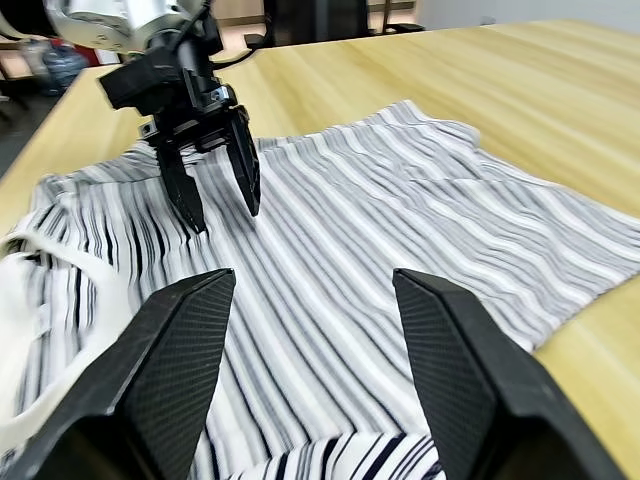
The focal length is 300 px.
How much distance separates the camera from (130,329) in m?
0.062

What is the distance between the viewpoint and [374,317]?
0.186 m

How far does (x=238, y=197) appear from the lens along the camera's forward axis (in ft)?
0.915

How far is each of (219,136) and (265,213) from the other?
0.078 m

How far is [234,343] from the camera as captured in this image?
173 millimetres

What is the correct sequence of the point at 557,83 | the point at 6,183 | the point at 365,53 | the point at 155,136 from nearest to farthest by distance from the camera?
the point at 155,136, the point at 6,183, the point at 557,83, the point at 365,53

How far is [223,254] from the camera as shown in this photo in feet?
0.750

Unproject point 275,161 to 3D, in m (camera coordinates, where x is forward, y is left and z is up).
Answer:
(0.322, 0.047, 0.102)

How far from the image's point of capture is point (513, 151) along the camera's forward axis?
0.329 m

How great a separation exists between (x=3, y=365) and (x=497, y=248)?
32.2cm

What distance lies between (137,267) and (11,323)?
77mm

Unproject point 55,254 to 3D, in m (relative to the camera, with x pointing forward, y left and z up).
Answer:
(0.226, 0.198, 0.002)

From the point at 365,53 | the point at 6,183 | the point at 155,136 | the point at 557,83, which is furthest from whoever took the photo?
the point at 365,53

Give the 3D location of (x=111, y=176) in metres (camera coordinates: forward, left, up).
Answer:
(0.304, 0.209, 0.081)

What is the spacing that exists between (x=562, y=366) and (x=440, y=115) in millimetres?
340

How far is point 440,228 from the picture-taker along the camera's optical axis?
0.244 m

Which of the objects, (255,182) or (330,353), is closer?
(330,353)

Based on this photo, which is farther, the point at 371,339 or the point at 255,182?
the point at 255,182

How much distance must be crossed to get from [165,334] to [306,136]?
33.3 cm

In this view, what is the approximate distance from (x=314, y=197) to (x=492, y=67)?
1.559 feet

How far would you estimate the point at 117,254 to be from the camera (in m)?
0.228

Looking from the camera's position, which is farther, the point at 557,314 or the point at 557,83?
the point at 557,83

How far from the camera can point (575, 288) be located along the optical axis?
0.644 ft
